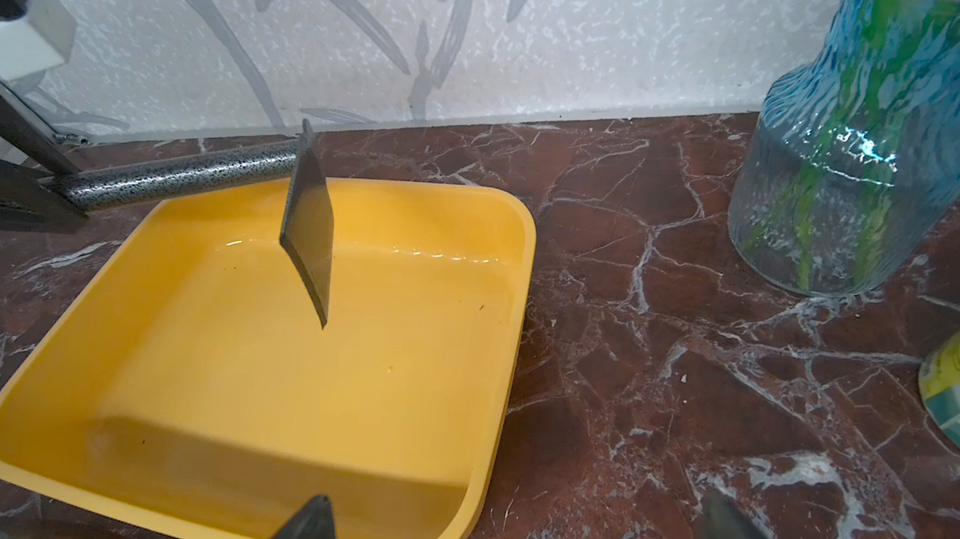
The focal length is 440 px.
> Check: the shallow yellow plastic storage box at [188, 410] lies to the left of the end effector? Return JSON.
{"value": true}
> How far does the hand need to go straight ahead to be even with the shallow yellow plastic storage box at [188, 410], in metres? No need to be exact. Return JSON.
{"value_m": 0.20}
